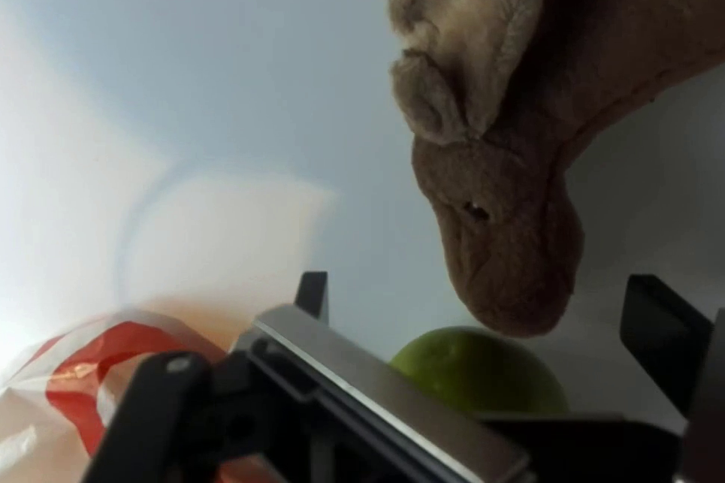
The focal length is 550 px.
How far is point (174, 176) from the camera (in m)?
0.217
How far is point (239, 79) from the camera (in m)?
0.203
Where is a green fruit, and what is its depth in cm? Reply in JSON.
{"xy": [469, 367], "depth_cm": 15.9}
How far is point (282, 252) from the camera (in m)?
0.213
